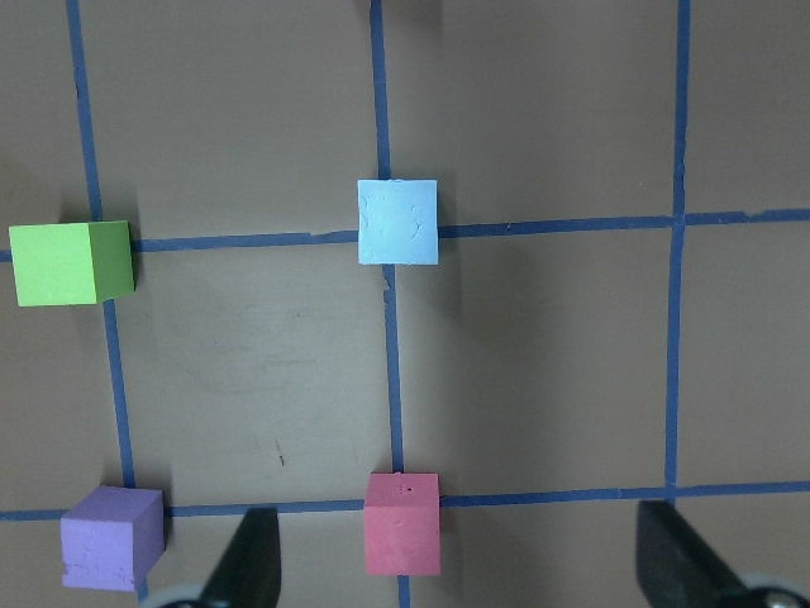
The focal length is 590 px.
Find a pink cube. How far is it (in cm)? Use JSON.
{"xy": [403, 523], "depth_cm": 47.7}
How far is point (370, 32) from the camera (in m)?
0.467
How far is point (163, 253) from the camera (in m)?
0.497
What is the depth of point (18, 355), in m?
0.512
